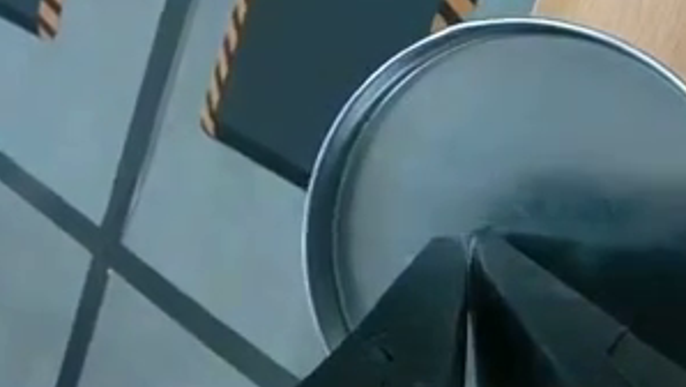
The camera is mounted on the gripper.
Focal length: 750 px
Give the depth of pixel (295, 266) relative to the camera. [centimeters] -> Close to 146 cm.
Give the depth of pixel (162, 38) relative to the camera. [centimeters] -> Close to 160 cm.
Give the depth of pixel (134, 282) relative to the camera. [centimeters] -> Close to 171 cm.
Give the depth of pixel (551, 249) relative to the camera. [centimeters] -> Close to 11 cm.
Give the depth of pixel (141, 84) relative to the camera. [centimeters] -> Close to 165 cm.
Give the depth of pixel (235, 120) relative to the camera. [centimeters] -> Close to 151 cm.
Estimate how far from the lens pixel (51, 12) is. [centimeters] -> Close to 178 cm.
